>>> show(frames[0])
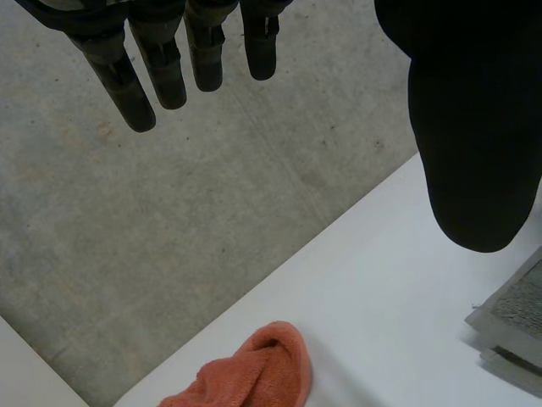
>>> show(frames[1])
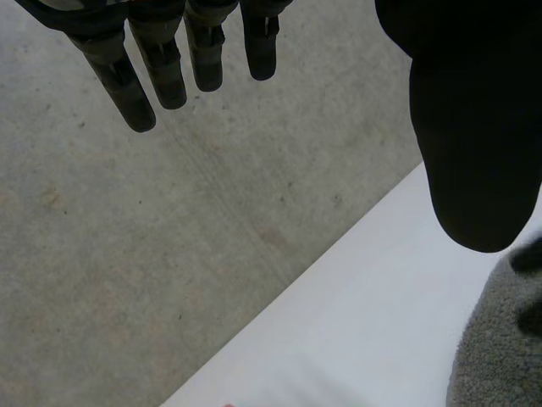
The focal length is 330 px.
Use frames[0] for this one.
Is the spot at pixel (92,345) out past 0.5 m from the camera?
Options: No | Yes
Yes
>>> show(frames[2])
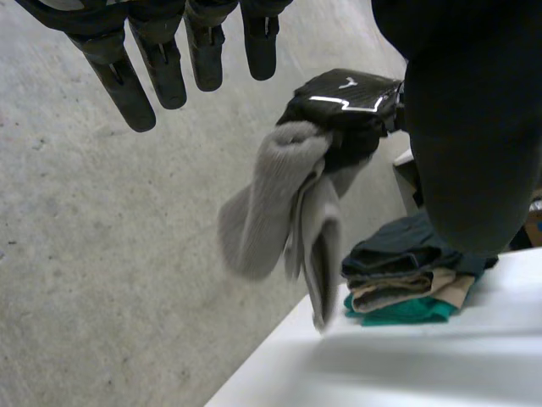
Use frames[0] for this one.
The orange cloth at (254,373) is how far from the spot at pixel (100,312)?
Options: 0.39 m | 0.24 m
0.39 m
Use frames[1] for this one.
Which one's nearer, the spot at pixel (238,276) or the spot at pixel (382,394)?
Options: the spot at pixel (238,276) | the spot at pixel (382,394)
the spot at pixel (382,394)
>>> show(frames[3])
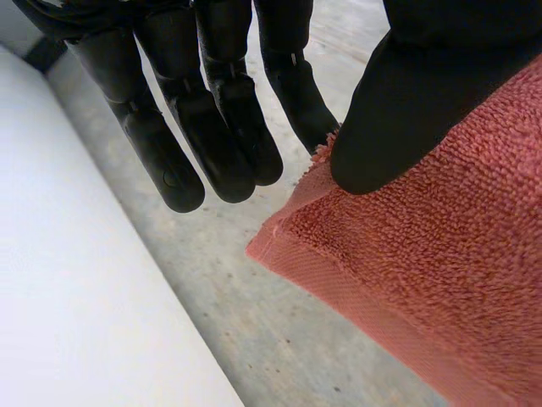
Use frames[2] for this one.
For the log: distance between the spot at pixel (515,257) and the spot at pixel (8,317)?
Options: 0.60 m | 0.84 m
0.84 m
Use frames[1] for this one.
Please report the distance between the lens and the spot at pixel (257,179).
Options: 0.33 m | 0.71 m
0.71 m
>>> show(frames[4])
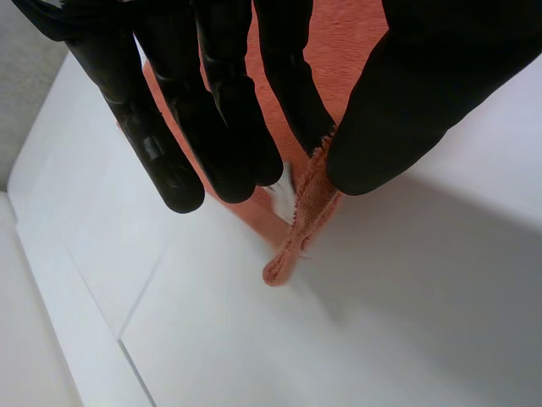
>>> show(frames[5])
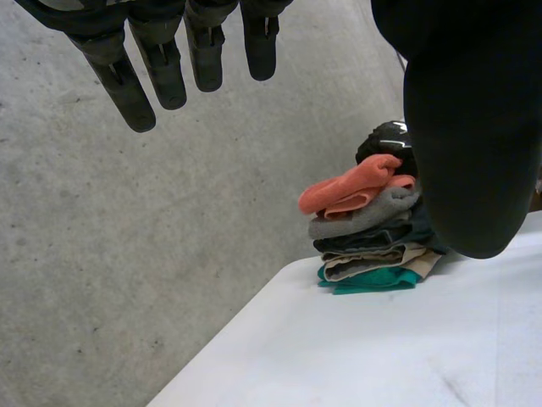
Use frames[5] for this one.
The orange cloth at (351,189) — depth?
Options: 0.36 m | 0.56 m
0.56 m
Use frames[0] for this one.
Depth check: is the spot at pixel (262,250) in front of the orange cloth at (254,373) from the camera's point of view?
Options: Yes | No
No
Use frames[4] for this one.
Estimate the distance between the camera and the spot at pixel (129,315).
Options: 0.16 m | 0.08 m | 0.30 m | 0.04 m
0.30 m
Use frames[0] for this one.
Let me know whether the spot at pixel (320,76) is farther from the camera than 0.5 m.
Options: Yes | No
Yes
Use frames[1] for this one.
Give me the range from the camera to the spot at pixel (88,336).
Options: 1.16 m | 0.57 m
0.57 m
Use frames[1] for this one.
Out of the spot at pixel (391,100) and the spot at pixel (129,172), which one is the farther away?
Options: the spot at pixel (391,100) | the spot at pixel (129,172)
the spot at pixel (391,100)
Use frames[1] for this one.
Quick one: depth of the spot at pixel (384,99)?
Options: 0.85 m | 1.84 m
0.85 m
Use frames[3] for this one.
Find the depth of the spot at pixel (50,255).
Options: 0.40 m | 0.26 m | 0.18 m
0.40 m
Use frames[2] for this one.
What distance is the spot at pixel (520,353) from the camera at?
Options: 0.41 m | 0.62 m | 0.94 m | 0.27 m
0.41 m
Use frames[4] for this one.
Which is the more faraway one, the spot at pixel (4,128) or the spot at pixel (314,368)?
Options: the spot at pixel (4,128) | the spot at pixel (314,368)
the spot at pixel (4,128)
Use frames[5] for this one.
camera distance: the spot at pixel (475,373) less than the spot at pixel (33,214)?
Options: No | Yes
Yes
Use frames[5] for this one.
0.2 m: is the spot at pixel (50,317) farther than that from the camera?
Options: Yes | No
Yes
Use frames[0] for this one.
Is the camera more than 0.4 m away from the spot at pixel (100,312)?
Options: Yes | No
Yes
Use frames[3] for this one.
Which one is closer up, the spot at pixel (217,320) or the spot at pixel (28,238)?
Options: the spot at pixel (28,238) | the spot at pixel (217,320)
the spot at pixel (28,238)
